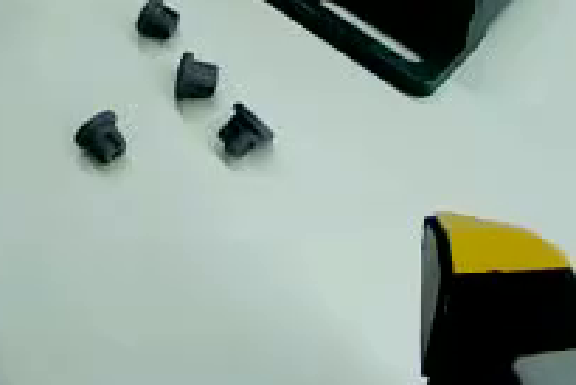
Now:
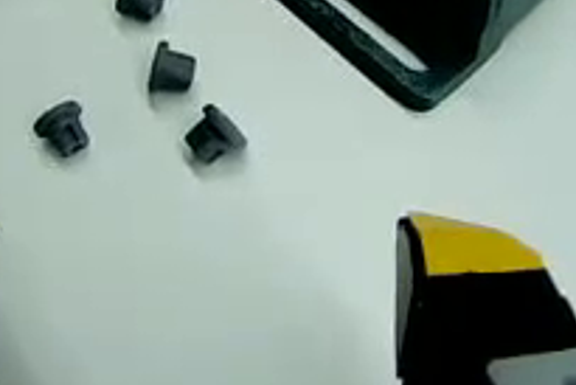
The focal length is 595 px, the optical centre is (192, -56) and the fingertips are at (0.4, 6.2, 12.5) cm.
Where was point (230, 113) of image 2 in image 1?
[255, 110]
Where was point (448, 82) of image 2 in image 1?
[442, 70]
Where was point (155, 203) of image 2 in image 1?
[189, 199]
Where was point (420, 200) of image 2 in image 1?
[435, 192]
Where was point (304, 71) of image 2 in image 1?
[314, 71]
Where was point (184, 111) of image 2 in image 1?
[209, 113]
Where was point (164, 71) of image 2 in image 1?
[189, 79]
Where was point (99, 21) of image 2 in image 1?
[119, 42]
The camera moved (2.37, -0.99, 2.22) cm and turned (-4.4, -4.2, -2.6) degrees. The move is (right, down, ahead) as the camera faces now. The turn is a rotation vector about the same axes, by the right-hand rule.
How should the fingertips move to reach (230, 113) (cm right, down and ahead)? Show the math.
Same point in image 1: (255, 110)
Lens distortion: small
Corrected for the turn = (255, 110) rotated by (4.4, 4.2, 2.6) degrees = (291, 67)
Parallax in x = 291 - 230 = 61 px
Pixels from centre = 291 - 192 = 99 px
Depth = (focal length · move right - pixels from centre · move ahead) / parallax = (595 · 2.37 - 99 · 2.22) / 61 = (1410.15 - 219.78) / 61 = 1190.37 / 61 = 19.5 cm
Right of the camera ≈ 1.3 cm
Down from the camera ≈ 5.7 cm
From the fingertips = (right, down, depth) - fingertips = (1.3, 5.7, 19.5) - (0.4, 6.2, 12.5) = (0.9, -0.5, 7.0) cm
Would the fingertips close on that exact spot? no
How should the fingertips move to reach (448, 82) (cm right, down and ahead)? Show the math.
Same point in image 1: (442, 70)
Lens distortion: large, but it has little effect on this depth
Corrected for the turn = (442, 70) rotated by (4.4, 4.2, 2.6) degrees = (486, 39)
Parallax in y = 39 - 82 = -43 px
Pixels from centre = 39 - (-56) = 95 px
Depth = (focal length · move down - pixels from centre · move ahead) / parallax = (595 · (-0.99) - 95 · 2.22) / (-43) = (-589.05 - 210.9) / (-43) = -799.95 / (-43) = 18.6 cm
Right of the camera ≈ 8.7 cm
Down from the camera ≈ 4.7 cm
From the fingertips = (right, down, depth) - fingertips = (8.7, 4.7, 18.6) - (0.4, 6.2, 12.5) = (8.3, -1.5, 6.1) cm
Would the fingertips close on that exact spot? no
